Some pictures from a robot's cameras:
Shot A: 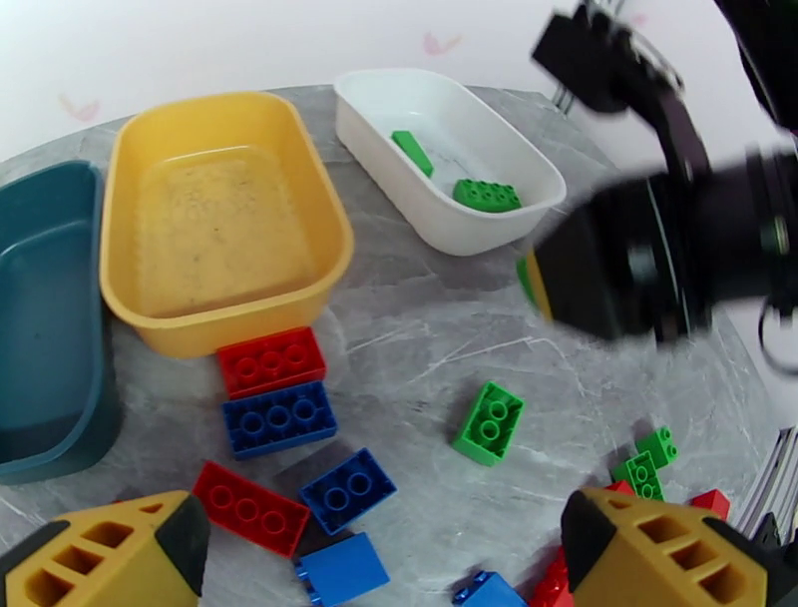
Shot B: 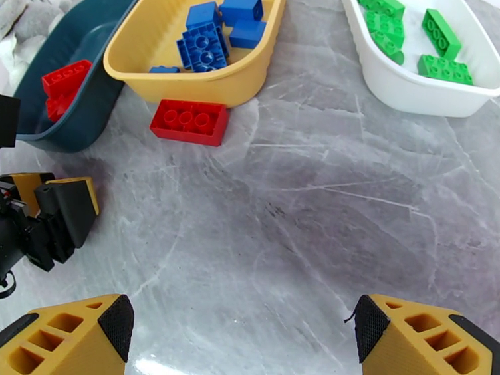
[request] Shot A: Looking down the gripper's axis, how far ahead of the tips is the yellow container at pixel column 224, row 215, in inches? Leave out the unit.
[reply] 10.7
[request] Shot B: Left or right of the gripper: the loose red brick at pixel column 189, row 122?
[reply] left
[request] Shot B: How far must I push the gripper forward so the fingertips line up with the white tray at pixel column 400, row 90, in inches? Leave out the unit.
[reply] 5.7
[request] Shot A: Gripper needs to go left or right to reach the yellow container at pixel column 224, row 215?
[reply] left
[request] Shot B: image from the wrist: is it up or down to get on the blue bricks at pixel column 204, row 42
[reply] up
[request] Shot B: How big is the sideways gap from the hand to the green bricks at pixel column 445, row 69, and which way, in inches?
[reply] right 8.0
